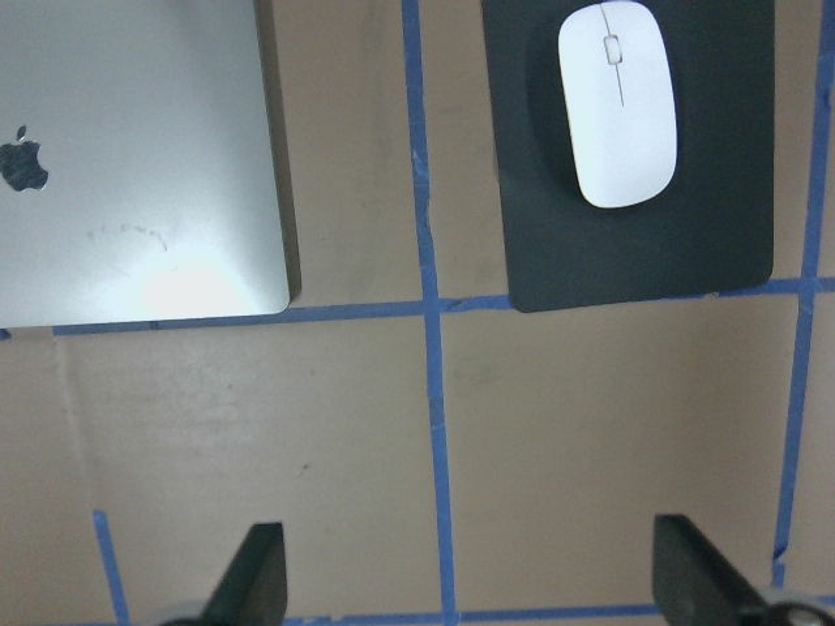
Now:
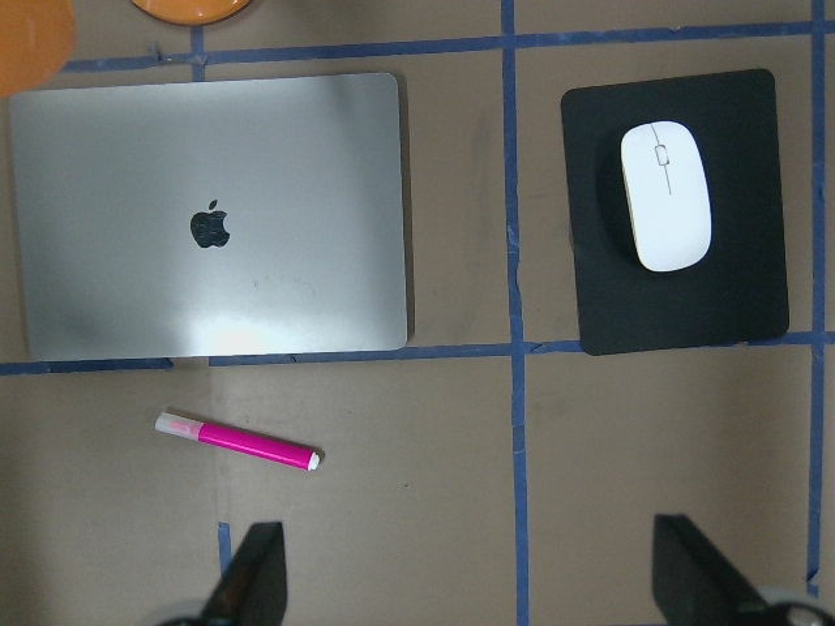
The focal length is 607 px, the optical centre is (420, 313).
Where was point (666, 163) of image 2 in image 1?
[618, 61]
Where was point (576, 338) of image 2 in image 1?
[503, 292]
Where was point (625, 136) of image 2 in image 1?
[565, 22]
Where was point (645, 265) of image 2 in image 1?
[589, 199]
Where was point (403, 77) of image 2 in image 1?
out of view
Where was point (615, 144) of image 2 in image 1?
[551, 34]
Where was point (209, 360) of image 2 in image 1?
[52, 329]
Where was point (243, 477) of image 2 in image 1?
[113, 463]
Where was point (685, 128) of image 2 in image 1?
[647, 10]
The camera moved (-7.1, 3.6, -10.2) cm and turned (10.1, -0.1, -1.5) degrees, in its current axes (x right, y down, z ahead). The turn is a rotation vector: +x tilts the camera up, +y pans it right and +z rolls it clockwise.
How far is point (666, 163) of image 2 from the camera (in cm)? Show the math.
Match in image 1: (618, 61)
Lens distortion: small
With the camera's turn undone = (618, 61) rotated by (-10.1, 0.1, 1.5) degrees = (613, 184)
Shift in x = 613 - 666 = -53 px
Pixels from centre = 613 - 420 = 193 px
Depth = (focal length * move right - pixels from centre * move ahead) / shift = (607 * (-7.1) - 193 * (-10.2)) / (-53) = (-4309.7 - (-1968.6)) / (-53) = -2341.1 / (-53) = 44.2 cm
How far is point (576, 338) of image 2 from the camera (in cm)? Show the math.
Match in image 1: (503, 292)
Lens distortion: small
With the camera's turn undone = (503, 292) rotated by (-10.1, 0.1, 1.5) degrees = (504, 402)
Shift in x = 504 - 576 = -72 px
Pixels from centre = 504 - 420 = 84 px
Depth = (focal length * move right - pixels from centre * move ahead) / shift = (607 * (-7.1) - 84 * (-10.2)) / (-72) = (-4309.7 - (-856.8)) / (-72) = -3452.9 / (-72) = 48.0 cm
